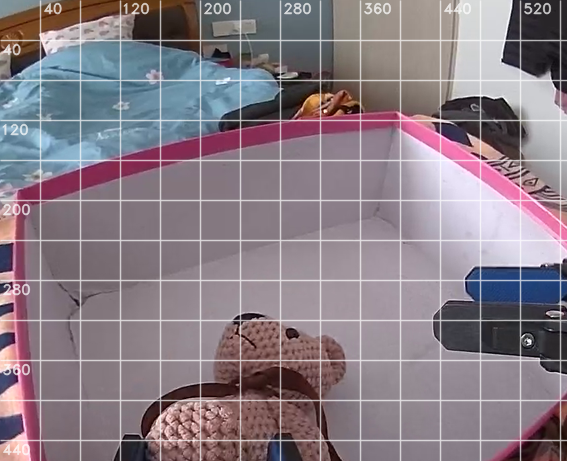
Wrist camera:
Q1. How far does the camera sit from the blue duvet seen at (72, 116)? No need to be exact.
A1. around 114 centimeters

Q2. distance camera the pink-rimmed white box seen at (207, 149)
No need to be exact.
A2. around 27 centimeters

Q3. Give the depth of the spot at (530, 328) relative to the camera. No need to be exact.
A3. around 12 centimeters

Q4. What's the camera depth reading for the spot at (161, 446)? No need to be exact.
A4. around 10 centimeters

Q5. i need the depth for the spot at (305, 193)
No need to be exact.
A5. around 34 centimeters

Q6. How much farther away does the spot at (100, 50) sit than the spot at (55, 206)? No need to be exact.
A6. around 120 centimeters

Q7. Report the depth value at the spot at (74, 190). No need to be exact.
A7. around 23 centimeters

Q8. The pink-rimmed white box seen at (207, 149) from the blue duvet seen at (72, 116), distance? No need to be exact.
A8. around 109 centimeters

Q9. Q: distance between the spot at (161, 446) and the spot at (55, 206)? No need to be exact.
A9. around 18 centimeters

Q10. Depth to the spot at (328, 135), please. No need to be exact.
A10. around 32 centimeters

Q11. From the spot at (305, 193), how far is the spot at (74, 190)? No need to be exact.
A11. around 18 centimeters

